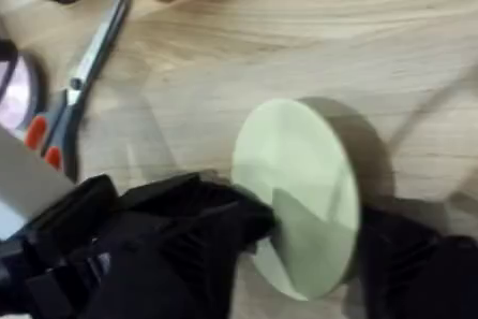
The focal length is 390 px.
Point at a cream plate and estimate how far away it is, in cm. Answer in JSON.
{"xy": [300, 199], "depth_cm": 22.1}
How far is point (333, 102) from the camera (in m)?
0.230
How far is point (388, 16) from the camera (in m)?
0.210
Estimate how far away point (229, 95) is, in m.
0.269
